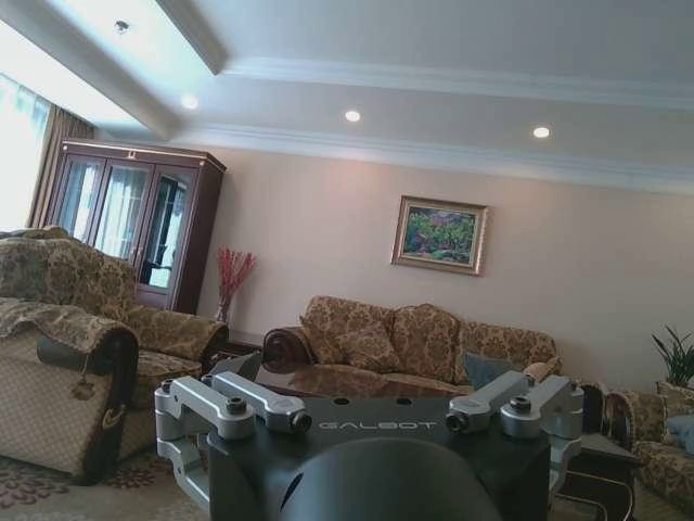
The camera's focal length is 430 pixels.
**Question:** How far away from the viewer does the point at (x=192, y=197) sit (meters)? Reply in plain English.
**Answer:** In this image, the depth of the point at (x=192, y=197) is roughly 3.864 meters.

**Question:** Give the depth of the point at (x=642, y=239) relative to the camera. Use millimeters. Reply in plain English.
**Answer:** In camera coordinates, the point at (x=642, y=239) has a depth of 3604 millimeters.

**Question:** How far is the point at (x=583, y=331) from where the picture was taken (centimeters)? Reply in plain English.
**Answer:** The estimated depth of the point at (x=583, y=331) from the camera is 357.8 centimeters.

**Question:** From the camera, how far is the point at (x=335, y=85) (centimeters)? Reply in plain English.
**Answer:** The estimated depth of the point at (x=335, y=85) from the camera is 321.9 centimeters.

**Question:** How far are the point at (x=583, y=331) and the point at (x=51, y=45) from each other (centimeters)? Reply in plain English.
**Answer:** The distance of the point at (x=583, y=331) from the point at (x=51, y=45) is about 465.4 centimeters.

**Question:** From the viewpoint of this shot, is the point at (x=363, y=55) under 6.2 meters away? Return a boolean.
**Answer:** True

